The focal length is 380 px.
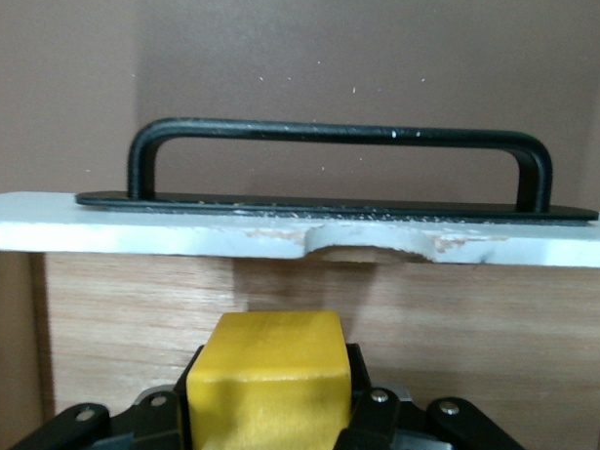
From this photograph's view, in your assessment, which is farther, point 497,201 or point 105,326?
point 497,201

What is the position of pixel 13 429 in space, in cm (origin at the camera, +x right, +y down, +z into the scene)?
(-13.5, 9.6, 17.8)

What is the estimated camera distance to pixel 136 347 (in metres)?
0.193

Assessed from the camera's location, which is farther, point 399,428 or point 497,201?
point 497,201

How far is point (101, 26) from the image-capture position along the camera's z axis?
10.79 inches

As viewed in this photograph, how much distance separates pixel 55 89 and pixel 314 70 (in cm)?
19.6

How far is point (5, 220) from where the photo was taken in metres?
0.111

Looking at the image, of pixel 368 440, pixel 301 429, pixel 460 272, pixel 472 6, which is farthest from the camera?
pixel 472 6

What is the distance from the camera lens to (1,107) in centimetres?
28.6

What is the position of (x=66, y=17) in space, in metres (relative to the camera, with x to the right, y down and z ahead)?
(-0.169, -0.151, 0.273)

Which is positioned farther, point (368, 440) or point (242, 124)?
point (242, 124)

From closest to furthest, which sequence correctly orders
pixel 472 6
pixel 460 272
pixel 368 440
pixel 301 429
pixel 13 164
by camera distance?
pixel 368 440 → pixel 301 429 → pixel 460 272 → pixel 472 6 → pixel 13 164

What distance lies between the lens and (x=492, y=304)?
0.597 ft

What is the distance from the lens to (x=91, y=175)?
0.973ft

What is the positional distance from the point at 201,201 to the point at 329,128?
51 millimetres

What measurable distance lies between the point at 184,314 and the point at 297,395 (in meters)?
0.093

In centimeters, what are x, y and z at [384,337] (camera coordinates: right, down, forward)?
(4.2, 5.6, 18.7)

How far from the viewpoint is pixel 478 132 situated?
13.7cm

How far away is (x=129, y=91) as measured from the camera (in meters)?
0.284

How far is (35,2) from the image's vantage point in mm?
271

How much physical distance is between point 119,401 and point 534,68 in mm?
354

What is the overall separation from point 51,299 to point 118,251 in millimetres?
108
